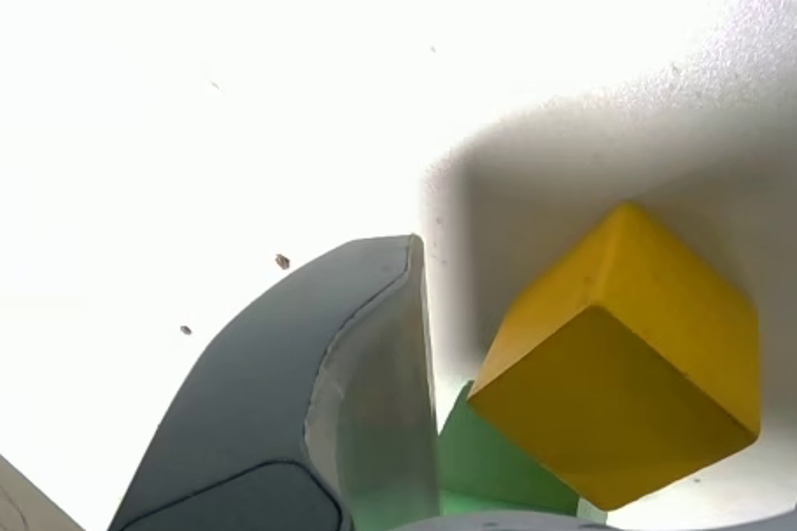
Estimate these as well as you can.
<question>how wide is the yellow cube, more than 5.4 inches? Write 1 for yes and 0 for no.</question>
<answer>0</answer>
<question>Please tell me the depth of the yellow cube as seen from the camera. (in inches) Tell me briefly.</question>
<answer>It's 5 inches away.</answer>
